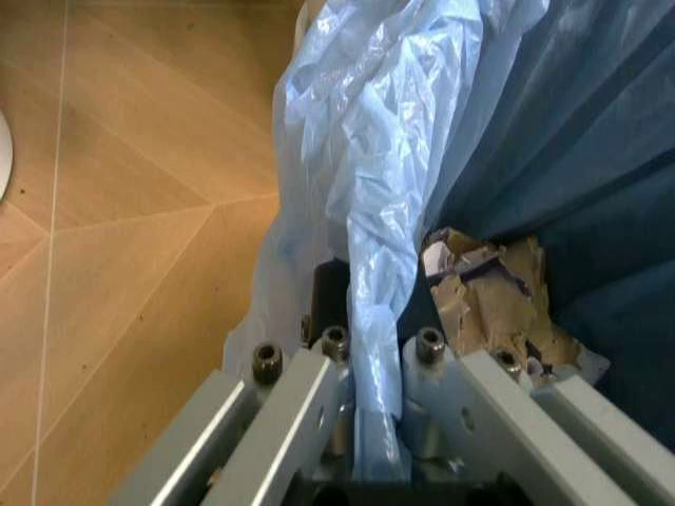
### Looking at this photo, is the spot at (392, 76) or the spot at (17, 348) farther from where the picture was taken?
the spot at (17, 348)

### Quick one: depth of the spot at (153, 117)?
53.3cm

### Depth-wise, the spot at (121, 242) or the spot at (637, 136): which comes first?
the spot at (637, 136)

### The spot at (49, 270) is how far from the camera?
40.2cm

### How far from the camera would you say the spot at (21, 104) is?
49.2cm

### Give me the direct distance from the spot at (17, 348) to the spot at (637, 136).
54.9cm

